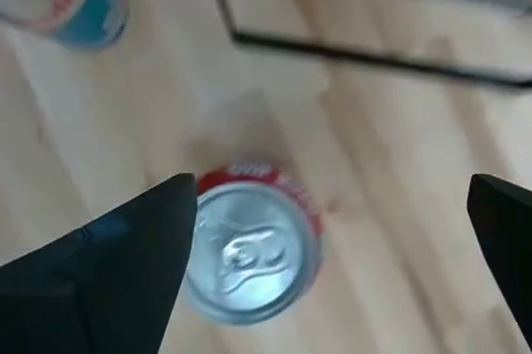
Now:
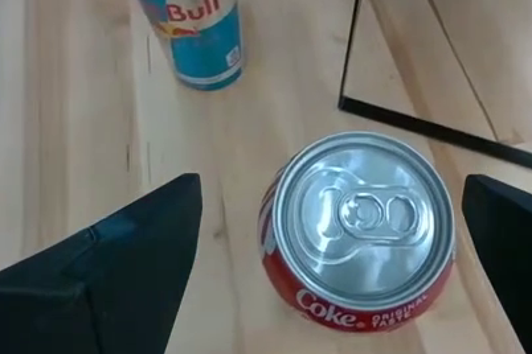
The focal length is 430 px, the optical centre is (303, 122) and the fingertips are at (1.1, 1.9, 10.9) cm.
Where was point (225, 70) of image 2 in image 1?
[107, 35]
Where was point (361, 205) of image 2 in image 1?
[241, 248]
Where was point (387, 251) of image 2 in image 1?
[266, 276]
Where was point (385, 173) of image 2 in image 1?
[257, 213]
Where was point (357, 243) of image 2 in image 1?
[243, 276]
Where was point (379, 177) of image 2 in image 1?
[252, 218]
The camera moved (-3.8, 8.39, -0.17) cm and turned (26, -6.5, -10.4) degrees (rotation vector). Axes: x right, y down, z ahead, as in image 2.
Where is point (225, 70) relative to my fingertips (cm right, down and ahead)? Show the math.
Same point in image 1: (107, 35)
Lens distortion: small
Corrected for the turn = (107, 35) rotated by (-26, 6.5, 10.4) degrees = (165, 204)
Disparity in y = 204 - 70 = 134 px
Pixels from centre = 204 - 122 = 82 px
Depth = (focal length * move down - pixels from centre * move ahead) / disparity = (430 * 8.39 - 82 * (-0.17)) / 134 = (3607.7 - (-13.94)) / 134 = 3621.64 / 134 = 27.0 cm
Right of the camera = (x - centre x) * depth / focal length = (225 - 303) * 27.0 / 430 = -4.9 cm
Down from the camera = (y - centre y) * depth / focal length = (70 - 122) * 27.0 / 430 = -3.3 cm
From the fingertips = (right, down, depth) - fingertips = (-4.9, -3.3, 27.0) - (1.1, 1.9, 10.9) = (-6.0, -5.2, 16.1) cm
Would the fingertips close on that exact spot? no
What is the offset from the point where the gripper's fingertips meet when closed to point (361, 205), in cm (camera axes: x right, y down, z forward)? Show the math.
Same point in image 1: (241, 248)
Lens distortion: small
Corrected for the turn = (241, 248) rotated by (-26, 6.5, 10.4) degrees = (232, 493)
Disparity in y = 493 - 205 = 288 px
Pixels from centre = 493 - 122 = 371 px
Depth = (focal length * move down - pixels from centre * move ahead) / disparity = (430 * 8.39 - 371 * (-0.17)) / 288 = (3607.7 - (-63.07)) / 288 = 3670.77 / 288 = 12.7 cm
Right of the camera = (x - centre x) * depth / focal length = (361 - 303) * 12.7 / 430 = 1.7 cm
Down from the camera = (y - centre y) * depth / focal length = (205 - 122) * 12.7 / 430 = 2.5 cm
From the fingertips = (right, down, depth) - fingertips = (1.7, 2.5, 12.7) - (1.1, 1.9, 10.9) = (0.6, 0.6, 1.8) cm
Would the fingertips close on that exact spot? maybe
